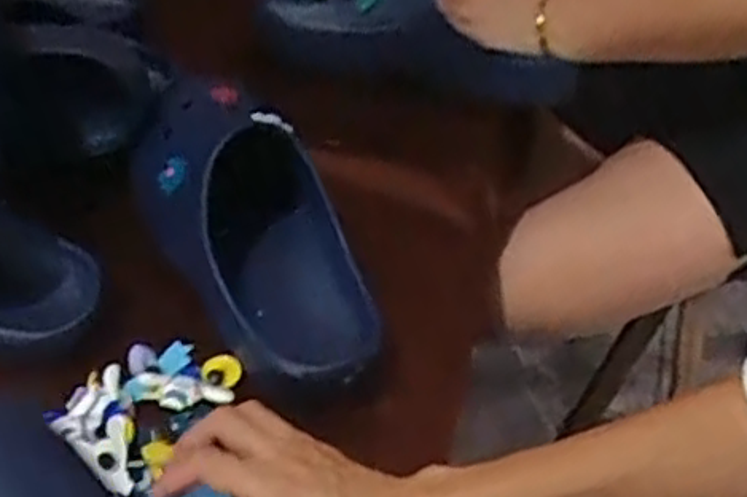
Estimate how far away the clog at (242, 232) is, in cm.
62.3
